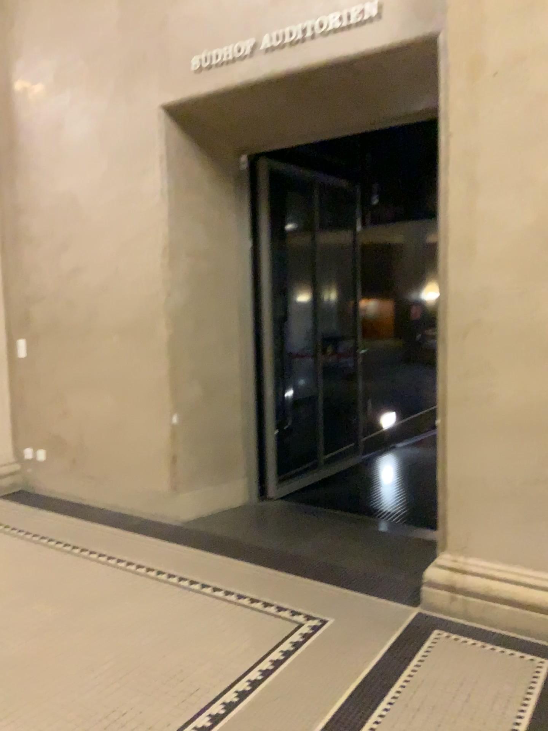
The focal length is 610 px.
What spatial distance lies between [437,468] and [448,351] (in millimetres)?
566

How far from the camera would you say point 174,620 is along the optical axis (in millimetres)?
2834

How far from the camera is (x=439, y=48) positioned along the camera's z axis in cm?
283

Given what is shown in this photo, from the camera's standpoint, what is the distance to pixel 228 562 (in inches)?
135

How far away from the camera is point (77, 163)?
4.41 meters

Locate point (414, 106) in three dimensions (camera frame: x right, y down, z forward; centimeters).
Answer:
(80, -143, 348)

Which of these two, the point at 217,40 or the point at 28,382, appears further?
the point at 28,382

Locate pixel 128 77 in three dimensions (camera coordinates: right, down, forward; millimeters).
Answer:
(-959, -1861, 4055)

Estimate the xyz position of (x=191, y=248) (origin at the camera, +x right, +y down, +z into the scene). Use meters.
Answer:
(-0.55, -0.73, 4.11)

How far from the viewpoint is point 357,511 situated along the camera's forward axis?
4324 millimetres

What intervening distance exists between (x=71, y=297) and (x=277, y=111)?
2035 millimetres

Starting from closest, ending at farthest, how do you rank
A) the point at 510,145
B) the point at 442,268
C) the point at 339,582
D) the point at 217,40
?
the point at 510,145 → the point at 442,268 → the point at 339,582 → the point at 217,40

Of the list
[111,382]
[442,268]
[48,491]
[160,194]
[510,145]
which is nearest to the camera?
[510,145]

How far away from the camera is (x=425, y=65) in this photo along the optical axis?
3.10 metres

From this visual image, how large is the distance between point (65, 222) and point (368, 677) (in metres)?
3.65

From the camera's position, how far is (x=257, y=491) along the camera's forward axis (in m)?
4.62

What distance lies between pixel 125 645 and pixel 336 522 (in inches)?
71.0

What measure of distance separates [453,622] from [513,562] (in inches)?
15.0

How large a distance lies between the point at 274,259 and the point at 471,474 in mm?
2318

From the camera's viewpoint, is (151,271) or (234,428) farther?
(234,428)

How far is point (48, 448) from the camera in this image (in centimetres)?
489

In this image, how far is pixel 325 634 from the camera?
8.73ft

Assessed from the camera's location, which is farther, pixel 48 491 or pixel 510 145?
pixel 48 491
